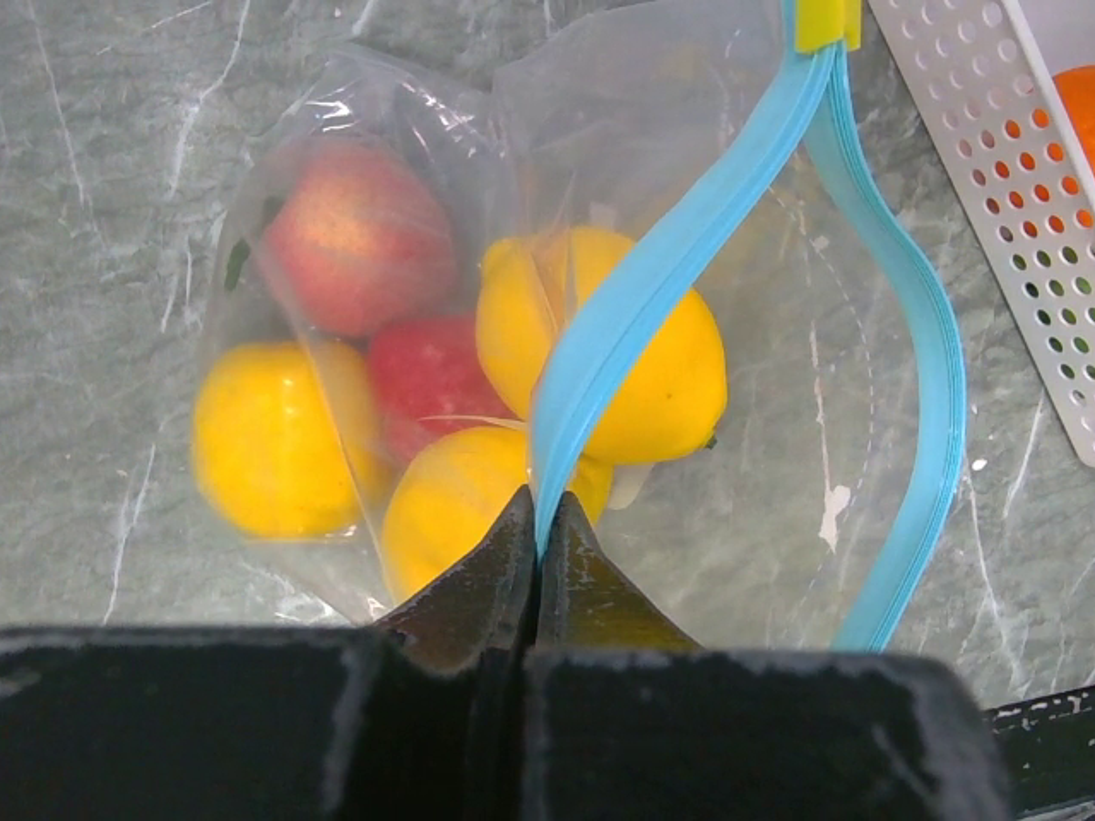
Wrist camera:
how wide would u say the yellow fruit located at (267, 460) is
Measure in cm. Around 6.5 centimetres
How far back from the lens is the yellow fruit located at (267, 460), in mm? Around 252 millimetres
